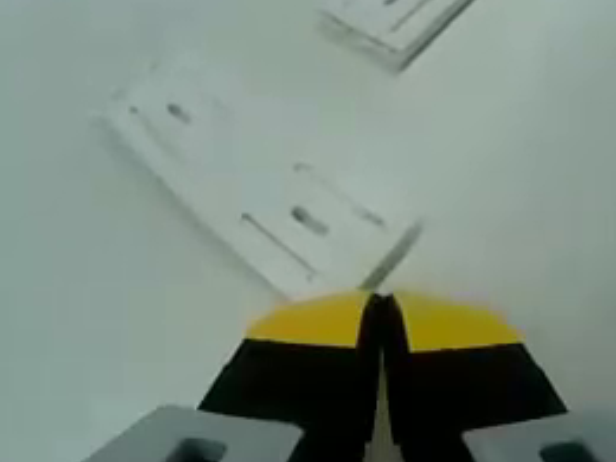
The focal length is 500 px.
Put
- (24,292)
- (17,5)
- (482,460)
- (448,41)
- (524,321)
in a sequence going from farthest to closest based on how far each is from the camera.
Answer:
(17,5), (448,41), (24,292), (524,321), (482,460)

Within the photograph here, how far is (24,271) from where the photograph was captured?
0.152 metres

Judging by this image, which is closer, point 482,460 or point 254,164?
point 482,460

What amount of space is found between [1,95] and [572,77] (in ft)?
0.782

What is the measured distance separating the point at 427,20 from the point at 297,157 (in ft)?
0.255

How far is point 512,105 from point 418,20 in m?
0.052

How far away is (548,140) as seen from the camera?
0.493 feet

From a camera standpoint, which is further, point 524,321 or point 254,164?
point 254,164

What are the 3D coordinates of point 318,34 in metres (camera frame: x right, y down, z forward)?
(0.003, -0.075, 0.183)

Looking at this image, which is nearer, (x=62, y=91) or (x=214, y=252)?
(x=214, y=252)

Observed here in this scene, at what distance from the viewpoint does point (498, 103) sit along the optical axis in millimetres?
159

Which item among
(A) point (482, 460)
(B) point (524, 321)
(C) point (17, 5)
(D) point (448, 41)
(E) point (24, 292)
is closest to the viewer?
(A) point (482, 460)

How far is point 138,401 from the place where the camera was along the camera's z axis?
0.131 meters

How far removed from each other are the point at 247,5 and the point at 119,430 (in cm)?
16.8

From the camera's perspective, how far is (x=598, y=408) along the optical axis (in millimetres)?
114

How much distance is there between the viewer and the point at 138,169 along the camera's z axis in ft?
0.542

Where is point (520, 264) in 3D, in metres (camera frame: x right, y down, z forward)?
(0.059, 0.012, 0.135)

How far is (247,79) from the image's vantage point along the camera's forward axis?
6.96 inches

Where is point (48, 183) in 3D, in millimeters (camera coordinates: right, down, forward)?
(-95, -11, 167)

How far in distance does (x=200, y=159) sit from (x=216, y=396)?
0.318 feet

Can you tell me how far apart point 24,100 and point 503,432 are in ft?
0.677

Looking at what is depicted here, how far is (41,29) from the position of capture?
8.17 inches

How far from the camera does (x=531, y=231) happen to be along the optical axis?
138mm
